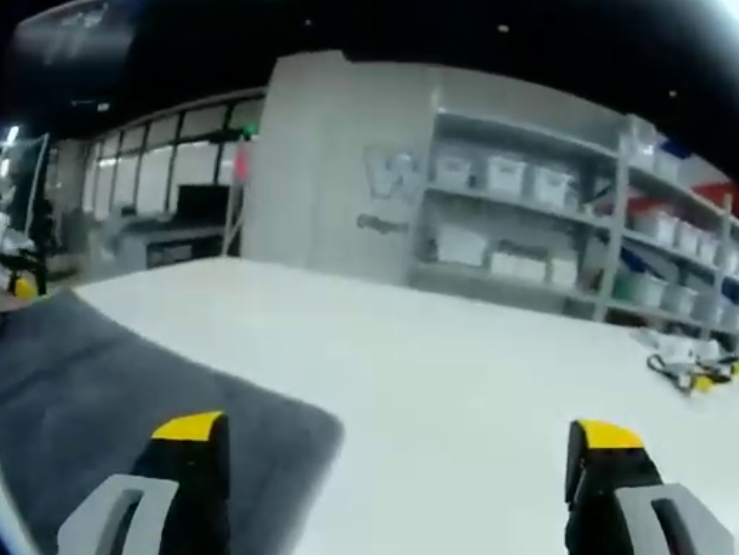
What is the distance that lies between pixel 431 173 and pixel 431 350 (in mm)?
1807

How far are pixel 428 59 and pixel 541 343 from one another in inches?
108.46

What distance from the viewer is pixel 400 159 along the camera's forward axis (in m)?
2.529

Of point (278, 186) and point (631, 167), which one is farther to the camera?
point (278, 186)

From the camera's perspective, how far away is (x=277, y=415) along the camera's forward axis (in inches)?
10.99

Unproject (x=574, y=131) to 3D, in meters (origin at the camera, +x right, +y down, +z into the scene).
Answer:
(1.886, -1.395, 2.124)

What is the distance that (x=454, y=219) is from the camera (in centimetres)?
249.8

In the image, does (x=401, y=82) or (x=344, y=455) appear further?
(x=401, y=82)

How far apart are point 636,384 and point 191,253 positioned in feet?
9.340

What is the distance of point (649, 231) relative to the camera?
165.4cm

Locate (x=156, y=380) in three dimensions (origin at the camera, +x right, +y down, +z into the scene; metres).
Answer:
(-0.258, 0.119, 0.282)

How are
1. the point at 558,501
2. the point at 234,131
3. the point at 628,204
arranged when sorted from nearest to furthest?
1. the point at 558,501
2. the point at 628,204
3. the point at 234,131

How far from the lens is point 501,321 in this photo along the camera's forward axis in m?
0.747

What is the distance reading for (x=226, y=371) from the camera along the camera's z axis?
0.358 meters

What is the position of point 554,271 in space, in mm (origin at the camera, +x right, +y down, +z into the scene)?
(1428, -52, 2043)

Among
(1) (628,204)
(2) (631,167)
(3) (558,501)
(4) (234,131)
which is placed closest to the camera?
(3) (558,501)

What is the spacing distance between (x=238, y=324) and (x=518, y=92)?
296.4cm

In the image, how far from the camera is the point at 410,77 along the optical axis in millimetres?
2386

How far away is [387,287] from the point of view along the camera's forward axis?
3.181 feet

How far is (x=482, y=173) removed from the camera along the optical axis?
199.8cm

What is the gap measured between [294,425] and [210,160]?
4.153 meters

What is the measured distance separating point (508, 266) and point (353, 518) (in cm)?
224.2

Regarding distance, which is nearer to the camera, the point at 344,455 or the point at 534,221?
the point at 344,455
